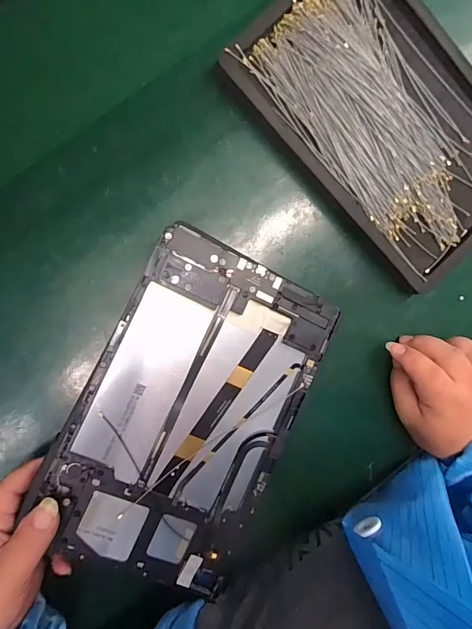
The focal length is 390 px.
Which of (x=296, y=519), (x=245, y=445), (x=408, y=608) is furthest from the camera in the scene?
(x=296, y=519)

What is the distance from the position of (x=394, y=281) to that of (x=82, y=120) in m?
0.294

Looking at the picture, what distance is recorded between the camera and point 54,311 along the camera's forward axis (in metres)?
0.314

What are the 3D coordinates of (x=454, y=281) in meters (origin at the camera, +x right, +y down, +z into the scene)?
(0.195, -0.029, 0.350)

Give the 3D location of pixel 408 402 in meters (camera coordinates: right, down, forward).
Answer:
(0.144, 0.074, 0.328)

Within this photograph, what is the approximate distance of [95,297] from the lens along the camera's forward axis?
1.031 feet

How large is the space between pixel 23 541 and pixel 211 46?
38.4cm

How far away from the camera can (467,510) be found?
30.6cm

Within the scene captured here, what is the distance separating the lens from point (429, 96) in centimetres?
32.7

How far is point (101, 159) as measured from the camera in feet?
1.029

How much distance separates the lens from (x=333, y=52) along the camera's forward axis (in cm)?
30.6

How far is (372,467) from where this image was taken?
1.151 feet

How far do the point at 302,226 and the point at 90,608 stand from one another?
0.358 metres

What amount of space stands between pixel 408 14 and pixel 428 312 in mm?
247

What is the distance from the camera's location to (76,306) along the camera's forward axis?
315 millimetres

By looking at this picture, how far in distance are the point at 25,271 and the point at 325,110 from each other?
0.888ft

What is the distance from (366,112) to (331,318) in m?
0.167

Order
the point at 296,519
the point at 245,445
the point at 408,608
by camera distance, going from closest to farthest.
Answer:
1. the point at 408,608
2. the point at 245,445
3. the point at 296,519

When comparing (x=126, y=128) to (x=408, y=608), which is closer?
(x=408, y=608)

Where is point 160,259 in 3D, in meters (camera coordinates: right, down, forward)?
(-0.054, -0.040, 0.280)

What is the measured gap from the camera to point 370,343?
1.135ft

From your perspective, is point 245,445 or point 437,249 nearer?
point 245,445

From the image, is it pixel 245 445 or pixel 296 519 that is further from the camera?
pixel 296 519
